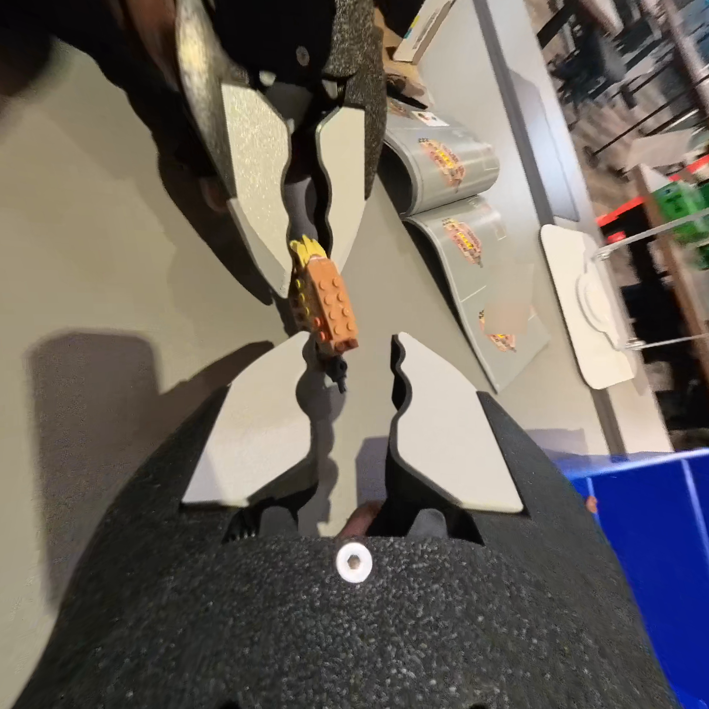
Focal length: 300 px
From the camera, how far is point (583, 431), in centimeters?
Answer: 34.3 cm
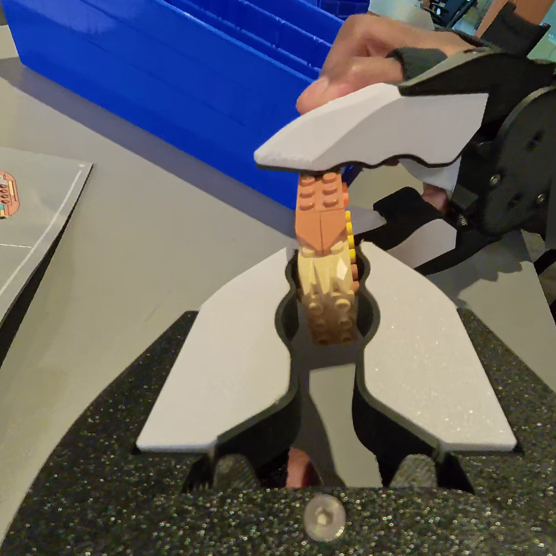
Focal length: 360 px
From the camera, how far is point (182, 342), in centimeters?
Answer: 8.8 cm
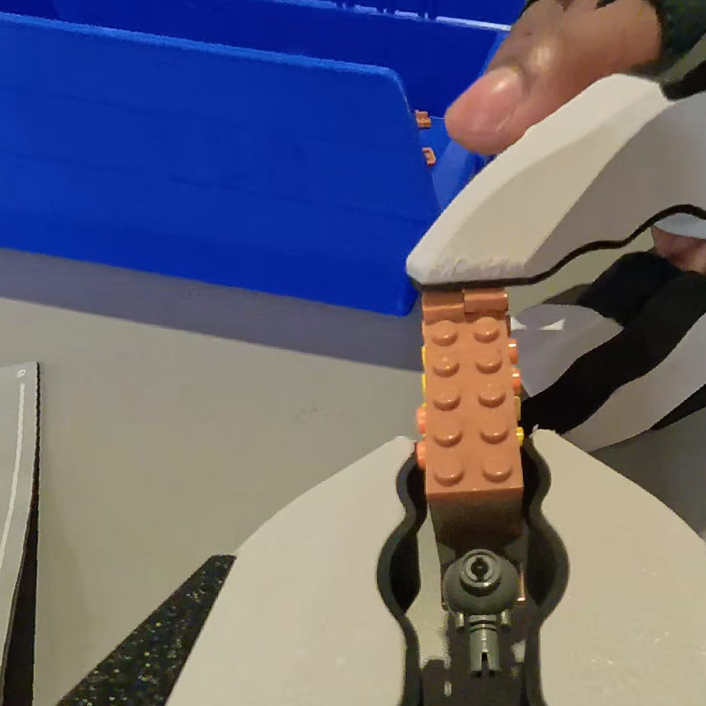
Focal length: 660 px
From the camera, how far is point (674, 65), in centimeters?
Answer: 12.9 cm
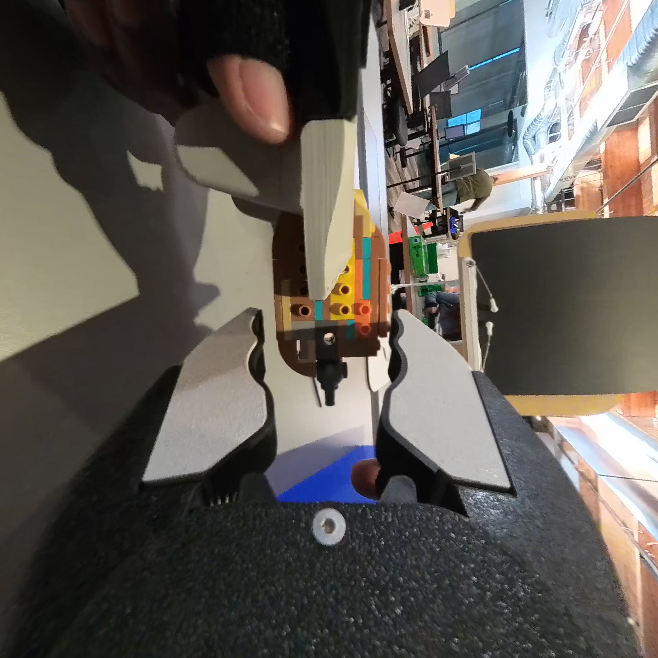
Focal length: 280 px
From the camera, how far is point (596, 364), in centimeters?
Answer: 47.1 cm
